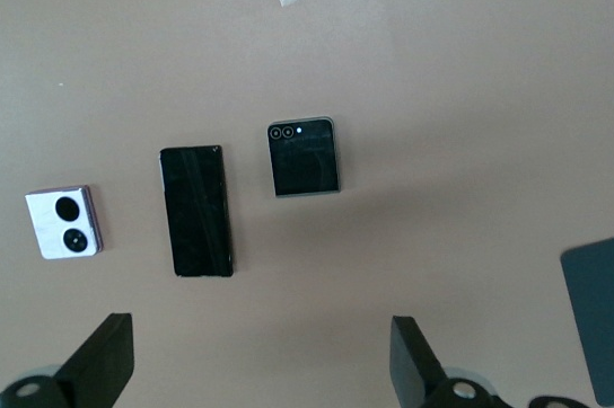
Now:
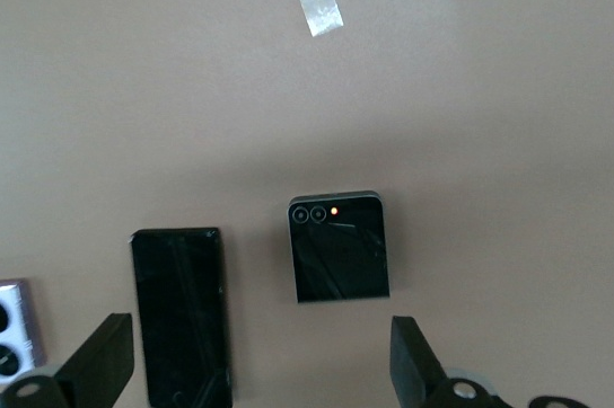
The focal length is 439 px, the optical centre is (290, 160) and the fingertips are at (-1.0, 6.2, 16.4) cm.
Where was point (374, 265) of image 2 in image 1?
[328, 169]
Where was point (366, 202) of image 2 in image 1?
[321, 123]
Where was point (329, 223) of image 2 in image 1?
[295, 139]
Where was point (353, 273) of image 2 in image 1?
[314, 175]
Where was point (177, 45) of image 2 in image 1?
[188, 15]
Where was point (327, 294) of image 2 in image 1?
[296, 190]
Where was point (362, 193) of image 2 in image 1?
[319, 117]
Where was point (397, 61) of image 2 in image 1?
[342, 22]
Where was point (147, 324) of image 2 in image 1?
[172, 214]
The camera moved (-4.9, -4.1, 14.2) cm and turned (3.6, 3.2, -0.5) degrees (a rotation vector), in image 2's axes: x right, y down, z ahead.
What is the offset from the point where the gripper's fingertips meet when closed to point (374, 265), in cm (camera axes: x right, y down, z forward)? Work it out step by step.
Match in image 1: (328, 169)
Lens distortion: small
Without the rotation = (328, 169) rotated by (-3.6, -3.2, 0.5) degrees = (303, 197)
Shift in x = 303 − 374 = -71 px
Pixels from centre = 303 − 290 = 13 px
Depth = (focal length × move right − pixels from centre × move ahead) ÷ shift = (439 × (-4.9) − 13 × 14.2) ÷ (-71) = (-2151.1 − 184.6) ÷ (-71) = -2335.7 ÷ (-71) = 32.9 cm
Right of the camera = (x − centre x) × depth ÷ focal length = (374 − 290) × 32.9 ÷ 439 = 6.3 cm
Down from the camera = (y − centre y) × depth ÷ focal length = (265 − 160) × 32.9 ÷ 439 = 7.9 cm
Offset = (right, down, depth) − fingertips = (6.3, 7.9, 32.9) − (-1.0, 6.2, 16.4) = (7.3, 1.7, 16.5) cm
Would closing now pinch that exact spot? no
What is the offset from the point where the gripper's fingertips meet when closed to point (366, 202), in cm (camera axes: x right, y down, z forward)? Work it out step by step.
Match in image 1: (321, 123)
Lens distortion: small
Without the rotation = (321, 123) rotated by (-3.6, -3.2, 0.5) degrees = (297, 151)
Shift in x = 297 − 366 = -69 px
Pixels from centre = 297 − 290 = 7 px
Depth = (focal length × move right − pixels from centre × move ahead) ÷ shift = (439 × (-4.9) − 7 × 14.2) ÷ (-69) = (-2151.1 − 99.4) ÷ (-69) = -2250.5 ÷ (-69) = 32.6 cm
Right of the camera = (x − centre x) × depth ÷ focal length = (366 − 290) × 32.6 ÷ 439 = 5.6 cm
Down from the camera = (y − centre y) × depth ÷ focal length = (202 − 160) × 32.6 ÷ 439 = 3.1 cm
Offset = (right, down, depth) − fingertips = (5.6, 3.1, 32.6) − (-1.0, 6.2, 16.4) = (6.6, -3.1, 16.2) cm
Would closing now pinch that exact spot? no
